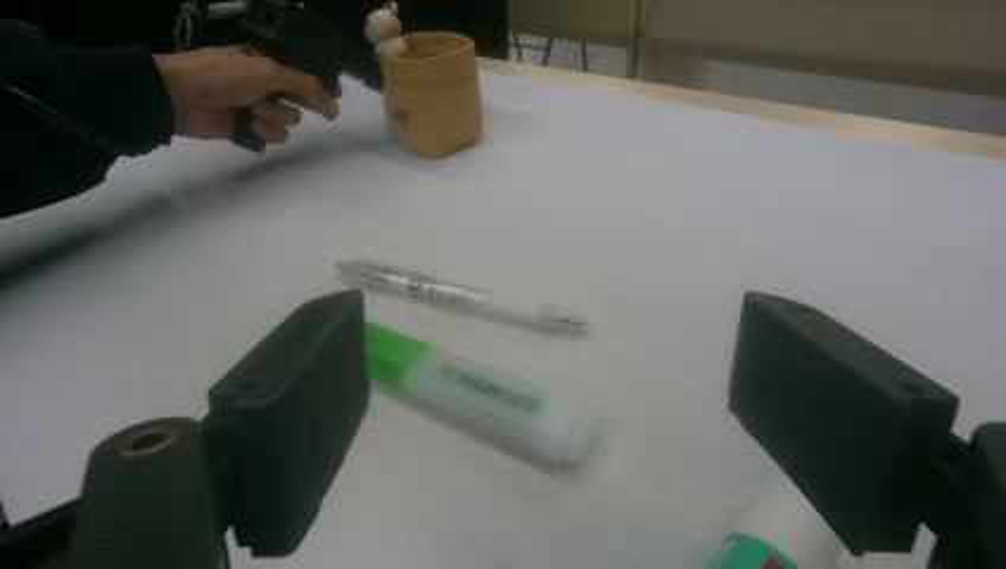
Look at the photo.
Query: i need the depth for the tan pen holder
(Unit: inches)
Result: 14.6
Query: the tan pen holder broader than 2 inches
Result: Yes.
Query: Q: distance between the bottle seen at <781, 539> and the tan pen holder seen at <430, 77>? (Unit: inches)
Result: 13.5
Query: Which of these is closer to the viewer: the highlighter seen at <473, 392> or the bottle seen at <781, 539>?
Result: bottle
